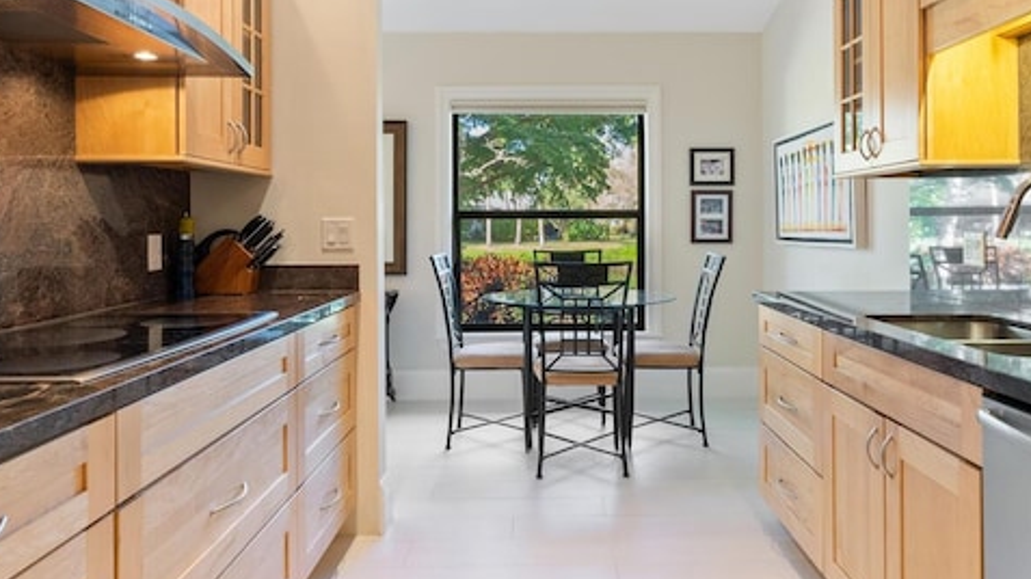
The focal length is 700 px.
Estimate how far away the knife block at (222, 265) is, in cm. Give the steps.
Opposite edges: (194, 270), (258, 270)
Physical size ≈ 22.7 cm
Size in pixels = 258 - 194 = 64 px
Depth = focal length * physical size / size in pixels = 700 * 22.7 / 64 = 248.3 cm
